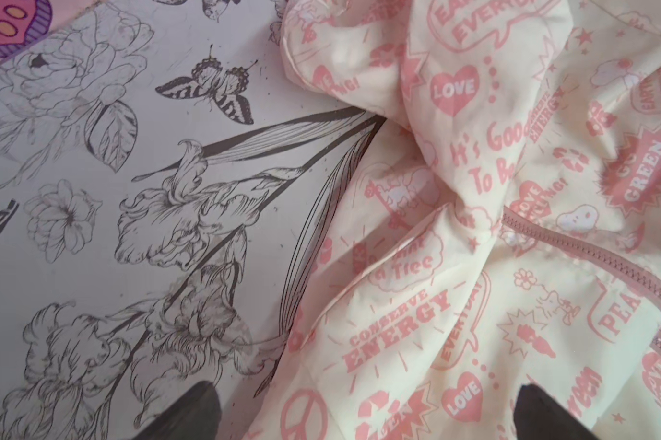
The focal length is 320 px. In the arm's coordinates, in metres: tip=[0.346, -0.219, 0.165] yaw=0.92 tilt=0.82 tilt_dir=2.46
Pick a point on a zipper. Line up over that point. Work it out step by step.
Zipper: at (621, 271)
Going straight down, the gripper lands at: (363, 373)
Gap right in the image: about 0.177 m
Gap up in the image: about 0.059 m
Image right, in the arm's axes = (cos(yaw), sin(yaw)) = (cos(0.92), sin(0.92)) = (0.606, 0.796)
Image up, in the arm's axes = (-sin(yaw), cos(yaw)) = (-0.796, 0.606)
Move = gap right * image right + gap up * image up = 0.177 * (0.606, 0.796) + 0.059 * (-0.796, 0.606) = (0.060, 0.177) m
Goal = tip + move = (0.346, -0.219) + (0.060, 0.177) = (0.406, -0.042) m
Distance to move = sqrt(0.060^2 + 0.177^2) = 0.187 m
Lined up to begin with (within 0.02 m)? 0.187 >= 0.02, so no
